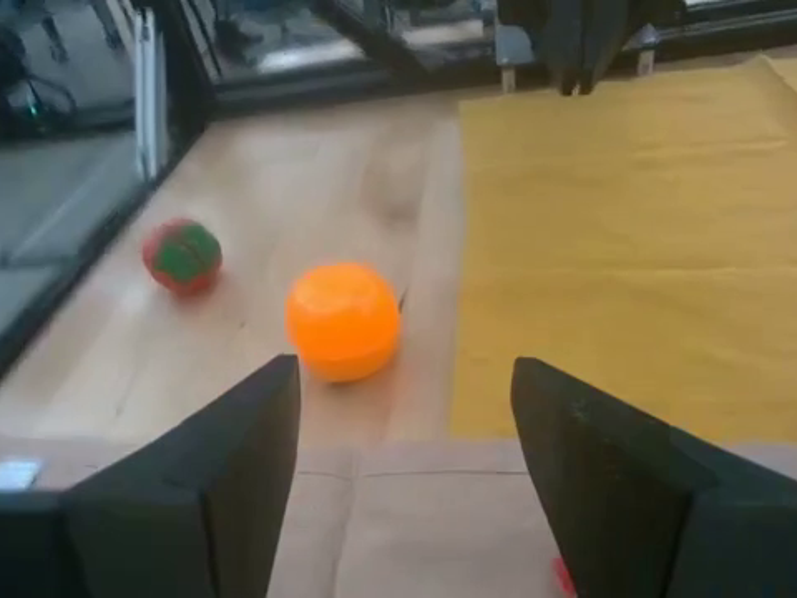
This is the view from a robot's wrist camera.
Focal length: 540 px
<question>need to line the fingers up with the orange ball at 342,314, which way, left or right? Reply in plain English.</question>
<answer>Left, that's it.</answer>
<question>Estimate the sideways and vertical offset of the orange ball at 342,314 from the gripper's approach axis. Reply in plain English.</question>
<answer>Move the gripper 19 mm left and 35 mm down.</answer>
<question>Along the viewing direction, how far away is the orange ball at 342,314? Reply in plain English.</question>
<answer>236 mm.</answer>
